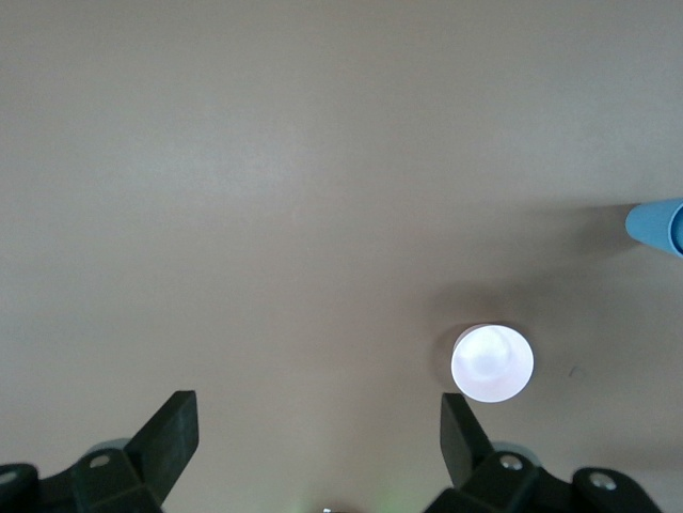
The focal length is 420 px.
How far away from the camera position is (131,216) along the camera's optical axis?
62.8cm

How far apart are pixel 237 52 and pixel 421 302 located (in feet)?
1.476

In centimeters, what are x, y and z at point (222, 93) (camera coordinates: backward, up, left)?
(-59.3, 24.1, 17.6)

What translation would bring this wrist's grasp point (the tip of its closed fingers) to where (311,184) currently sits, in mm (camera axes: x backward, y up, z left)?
(-444, 175, 39)

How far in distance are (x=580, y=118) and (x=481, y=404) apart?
17.66 inches

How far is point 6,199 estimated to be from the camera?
63.3 cm

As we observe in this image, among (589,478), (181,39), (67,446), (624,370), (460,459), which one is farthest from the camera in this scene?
(67,446)

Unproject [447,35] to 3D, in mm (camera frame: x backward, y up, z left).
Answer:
(-566, 310, -142)

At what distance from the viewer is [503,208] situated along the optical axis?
0.601 m

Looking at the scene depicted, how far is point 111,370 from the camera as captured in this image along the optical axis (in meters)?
0.672

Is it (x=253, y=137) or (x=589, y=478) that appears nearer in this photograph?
(x=589, y=478)

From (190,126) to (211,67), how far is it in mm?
88

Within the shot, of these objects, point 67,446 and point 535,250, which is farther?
point 67,446

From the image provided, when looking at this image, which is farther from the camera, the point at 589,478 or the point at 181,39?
the point at 181,39

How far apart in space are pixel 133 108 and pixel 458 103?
470 mm

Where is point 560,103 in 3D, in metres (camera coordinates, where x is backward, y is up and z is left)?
(-0.573, 0.221, -0.302)

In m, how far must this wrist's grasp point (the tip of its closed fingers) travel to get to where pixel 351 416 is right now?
0.535

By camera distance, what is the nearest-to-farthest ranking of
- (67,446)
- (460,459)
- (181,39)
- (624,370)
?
(460,459)
(181,39)
(624,370)
(67,446)

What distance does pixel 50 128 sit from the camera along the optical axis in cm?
61.2

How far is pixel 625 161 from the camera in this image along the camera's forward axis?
0.583 meters

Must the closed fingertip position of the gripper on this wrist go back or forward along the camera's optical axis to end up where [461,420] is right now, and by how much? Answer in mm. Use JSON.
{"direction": "back", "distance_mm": 37}

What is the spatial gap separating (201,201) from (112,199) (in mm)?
138

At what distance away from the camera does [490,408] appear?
65.3 centimetres

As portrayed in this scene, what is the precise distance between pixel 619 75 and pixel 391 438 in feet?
2.069

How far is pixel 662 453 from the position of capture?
2.136ft

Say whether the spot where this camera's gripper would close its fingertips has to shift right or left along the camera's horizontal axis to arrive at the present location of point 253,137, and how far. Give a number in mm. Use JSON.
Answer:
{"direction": "left", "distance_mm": 123}

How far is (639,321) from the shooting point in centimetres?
61.9
